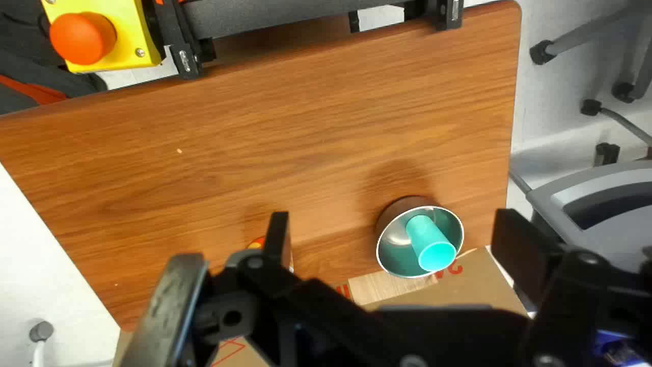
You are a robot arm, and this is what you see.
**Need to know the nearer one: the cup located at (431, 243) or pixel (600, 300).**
Pixel (600, 300), I think.

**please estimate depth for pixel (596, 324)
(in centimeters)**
Maybe 8.3 centimeters.

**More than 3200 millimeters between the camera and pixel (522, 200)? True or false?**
false

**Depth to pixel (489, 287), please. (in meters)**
I'd say 0.593 meters.

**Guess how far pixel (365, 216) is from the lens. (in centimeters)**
52.5 centimeters, roughly.

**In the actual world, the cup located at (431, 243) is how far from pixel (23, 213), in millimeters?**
I'd say 1377 millimeters.

